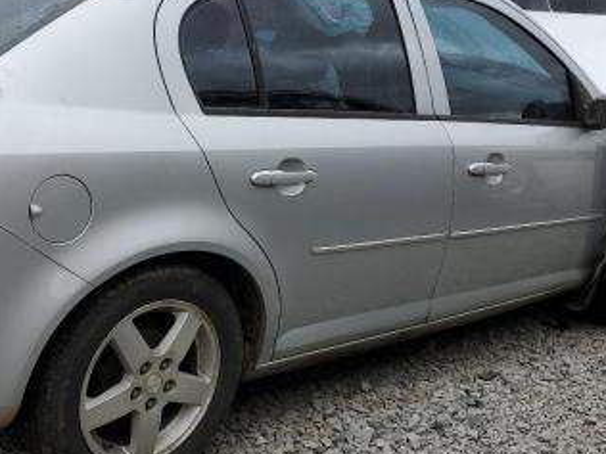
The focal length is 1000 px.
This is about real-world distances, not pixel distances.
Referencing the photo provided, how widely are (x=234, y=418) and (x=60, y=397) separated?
0.99 meters

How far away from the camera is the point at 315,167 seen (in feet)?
9.75

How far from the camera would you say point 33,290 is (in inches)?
92.1

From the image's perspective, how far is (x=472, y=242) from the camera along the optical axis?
143 inches

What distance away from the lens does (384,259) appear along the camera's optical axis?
3308mm

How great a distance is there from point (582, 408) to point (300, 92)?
1.69 m

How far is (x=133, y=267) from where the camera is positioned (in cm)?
256

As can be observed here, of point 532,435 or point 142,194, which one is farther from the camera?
point 532,435

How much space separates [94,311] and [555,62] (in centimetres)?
236

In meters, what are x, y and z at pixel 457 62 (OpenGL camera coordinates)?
(0.54, 0.58, -3.62)

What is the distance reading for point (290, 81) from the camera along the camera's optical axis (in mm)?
3029

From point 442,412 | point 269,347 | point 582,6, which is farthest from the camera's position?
point 582,6

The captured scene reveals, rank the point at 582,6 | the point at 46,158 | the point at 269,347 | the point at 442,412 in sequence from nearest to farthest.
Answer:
1. the point at 46,158
2. the point at 269,347
3. the point at 442,412
4. the point at 582,6

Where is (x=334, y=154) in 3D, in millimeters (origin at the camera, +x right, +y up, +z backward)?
(93, 219, -3033)

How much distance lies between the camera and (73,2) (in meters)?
2.64

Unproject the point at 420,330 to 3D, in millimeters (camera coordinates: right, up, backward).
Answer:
(416, -370, -3649)

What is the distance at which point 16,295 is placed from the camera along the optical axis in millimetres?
2322

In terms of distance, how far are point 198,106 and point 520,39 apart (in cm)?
173

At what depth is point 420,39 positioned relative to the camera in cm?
348

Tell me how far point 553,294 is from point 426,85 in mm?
1299

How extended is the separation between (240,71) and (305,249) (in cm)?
56

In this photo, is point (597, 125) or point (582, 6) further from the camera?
point (582, 6)

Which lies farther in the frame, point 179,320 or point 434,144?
point 434,144
